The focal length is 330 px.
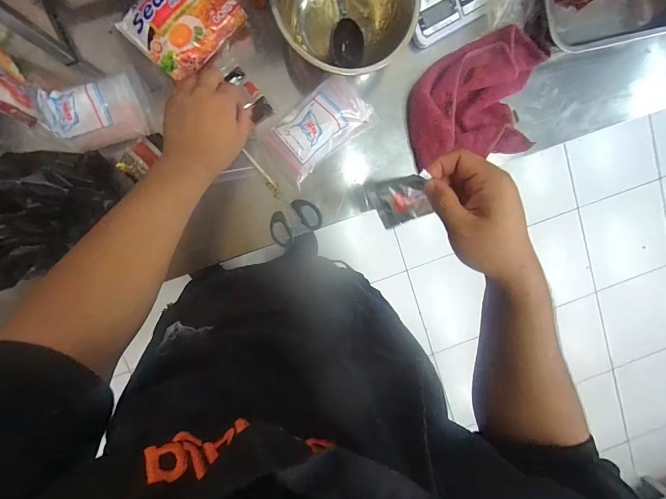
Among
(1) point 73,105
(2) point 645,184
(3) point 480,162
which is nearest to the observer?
(3) point 480,162

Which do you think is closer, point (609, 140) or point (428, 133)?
point (428, 133)

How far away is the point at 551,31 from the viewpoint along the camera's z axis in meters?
0.44

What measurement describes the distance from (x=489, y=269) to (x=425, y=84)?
0.30 metres

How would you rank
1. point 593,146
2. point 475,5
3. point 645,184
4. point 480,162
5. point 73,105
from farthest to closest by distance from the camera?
point 593,146, point 645,184, point 475,5, point 73,105, point 480,162

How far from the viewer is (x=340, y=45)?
44.2cm

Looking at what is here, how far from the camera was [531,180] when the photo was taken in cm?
153.4

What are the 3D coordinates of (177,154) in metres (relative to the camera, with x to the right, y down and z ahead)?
(-0.163, -0.100, 0.346)

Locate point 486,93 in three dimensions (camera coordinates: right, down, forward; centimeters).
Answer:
(21.6, -22.0, 46.3)

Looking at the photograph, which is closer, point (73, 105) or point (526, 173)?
point (73, 105)

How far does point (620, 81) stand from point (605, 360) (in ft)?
5.11

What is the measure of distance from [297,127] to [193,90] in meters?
0.13

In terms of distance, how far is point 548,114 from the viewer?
495 millimetres

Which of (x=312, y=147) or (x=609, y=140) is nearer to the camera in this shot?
(x=312, y=147)

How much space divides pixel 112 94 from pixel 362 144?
1.085 feet

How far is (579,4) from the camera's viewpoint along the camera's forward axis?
46.8cm

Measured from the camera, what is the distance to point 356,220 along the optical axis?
1.38 metres

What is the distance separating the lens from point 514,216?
0.27 m

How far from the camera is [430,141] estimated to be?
1.497 feet

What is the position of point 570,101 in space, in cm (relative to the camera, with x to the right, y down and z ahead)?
(35.4, -22.1, 49.0)

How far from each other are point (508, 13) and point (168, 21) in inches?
17.07

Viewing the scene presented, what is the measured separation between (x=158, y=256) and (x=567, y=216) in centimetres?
181.5

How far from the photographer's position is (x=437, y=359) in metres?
1.42
